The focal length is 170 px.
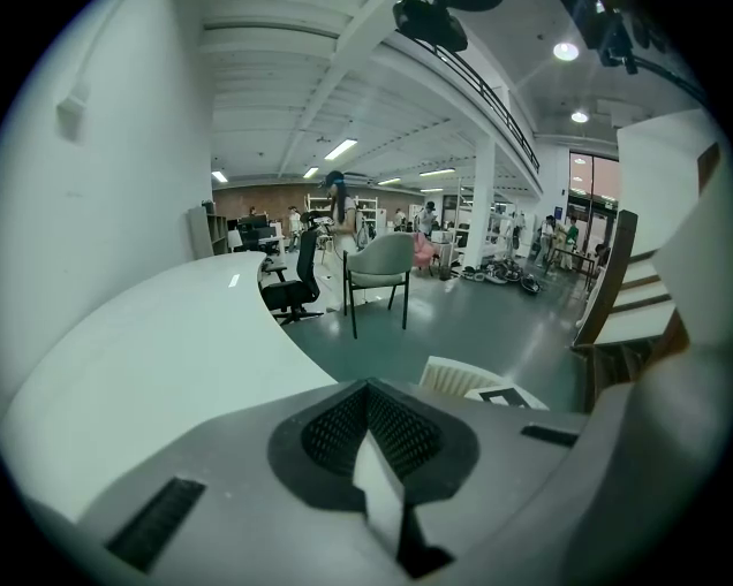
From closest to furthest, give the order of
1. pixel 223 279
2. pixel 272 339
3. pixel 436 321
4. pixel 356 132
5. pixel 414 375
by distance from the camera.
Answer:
pixel 272 339, pixel 223 279, pixel 414 375, pixel 436 321, pixel 356 132

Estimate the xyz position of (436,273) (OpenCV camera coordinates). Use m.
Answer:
(1.567, -0.442, 3.758)

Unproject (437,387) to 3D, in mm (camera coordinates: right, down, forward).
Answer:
(113, 150, 246)

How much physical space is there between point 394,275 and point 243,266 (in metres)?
1.032

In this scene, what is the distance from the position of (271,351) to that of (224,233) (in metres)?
1.996

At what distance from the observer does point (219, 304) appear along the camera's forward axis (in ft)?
0.788

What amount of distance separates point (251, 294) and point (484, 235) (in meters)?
3.407

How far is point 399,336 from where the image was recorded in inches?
54.91

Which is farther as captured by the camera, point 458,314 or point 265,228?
point 265,228

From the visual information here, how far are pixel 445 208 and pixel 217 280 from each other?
19.750 feet

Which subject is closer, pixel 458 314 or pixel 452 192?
pixel 458 314

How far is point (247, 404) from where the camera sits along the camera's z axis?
0.345ft

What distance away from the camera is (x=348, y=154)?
13.085 feet

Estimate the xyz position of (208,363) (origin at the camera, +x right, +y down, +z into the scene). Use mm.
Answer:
(-161, 72, 133)

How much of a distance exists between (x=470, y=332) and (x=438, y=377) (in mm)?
1487

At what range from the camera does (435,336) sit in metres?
1.393

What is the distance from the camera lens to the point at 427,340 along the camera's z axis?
4.454 feet

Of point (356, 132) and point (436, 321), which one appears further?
point (356, 132)

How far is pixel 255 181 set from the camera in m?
4.324

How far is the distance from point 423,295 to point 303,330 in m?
1.482

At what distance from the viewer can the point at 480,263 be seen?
111.67 inches

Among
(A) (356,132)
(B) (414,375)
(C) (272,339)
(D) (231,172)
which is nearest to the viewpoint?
(C) (272,339)

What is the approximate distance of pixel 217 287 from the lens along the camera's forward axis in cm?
30.8
